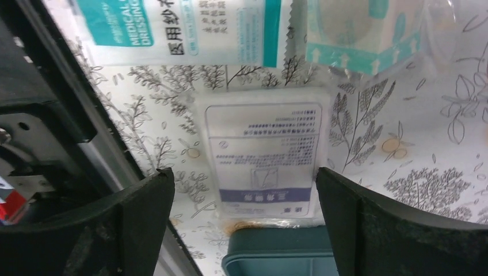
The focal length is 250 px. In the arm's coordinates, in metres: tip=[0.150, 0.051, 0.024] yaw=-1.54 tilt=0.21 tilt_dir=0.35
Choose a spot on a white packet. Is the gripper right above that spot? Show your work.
White packet: pixel (137, 31)
Going straight down, the gripper lands at: (245, 171)
Gap right in the picture ≈ -0.053 m
Gap up in the picture ≈ 0.075 m
Picture right, in the arm's axes = (cos(yaw), sin(yaw)) = (cos(-1.54), sin(-1.54)) = (0.031, -1.000)
Picture up, in the arm's axes = (-sin(yaw), cos(yaw)) = (1.000, 0.031)
Move = gap right × picture right + gap up × picture up = -0.053 × (0.031, -1.000) + 0.075 × (1.000, 0.031) = (0.073, 0.055) m
New position = tip + move = (0.150, 0.051) + (0.073, 0.055) = (0.223, 0.106) m
Distance to move = √(0.073² + 0.055²) = 0.091 m
Lined up (within 0.02 m)? 0.091 ≥ 0.02, so no
